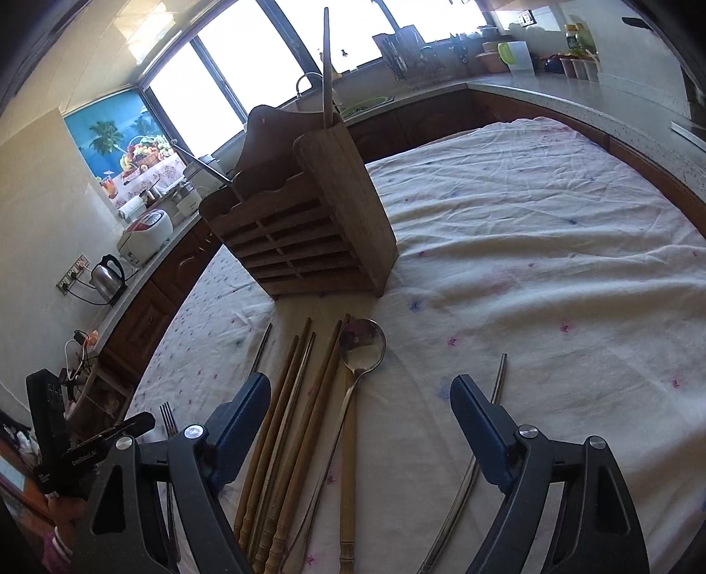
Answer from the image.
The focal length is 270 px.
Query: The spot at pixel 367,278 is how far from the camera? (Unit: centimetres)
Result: 22 cm
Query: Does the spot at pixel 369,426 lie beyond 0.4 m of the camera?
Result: nope
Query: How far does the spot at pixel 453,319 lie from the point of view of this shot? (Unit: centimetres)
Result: 18 cm
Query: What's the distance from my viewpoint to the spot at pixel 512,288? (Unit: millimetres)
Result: 170 mm
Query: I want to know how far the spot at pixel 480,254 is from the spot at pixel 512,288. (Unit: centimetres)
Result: 5 cm
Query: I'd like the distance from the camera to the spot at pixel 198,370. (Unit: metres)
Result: 0.28 m
